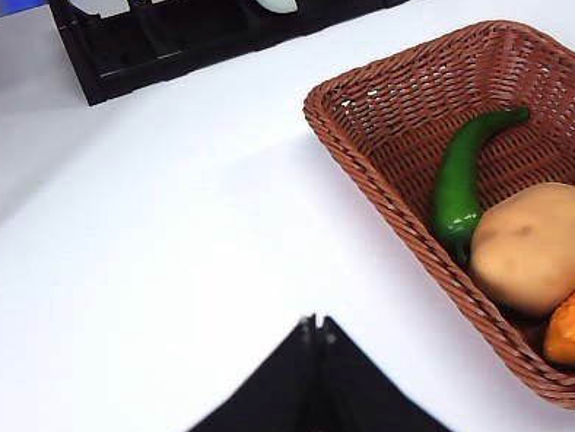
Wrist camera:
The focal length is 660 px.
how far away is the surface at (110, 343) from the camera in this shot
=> 428 millimetres
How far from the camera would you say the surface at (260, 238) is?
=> 473 millimetres
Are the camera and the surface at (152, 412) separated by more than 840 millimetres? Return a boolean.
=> false
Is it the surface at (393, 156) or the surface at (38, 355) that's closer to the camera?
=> the surface at (38, 355)
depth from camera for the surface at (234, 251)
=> 468 millimetres
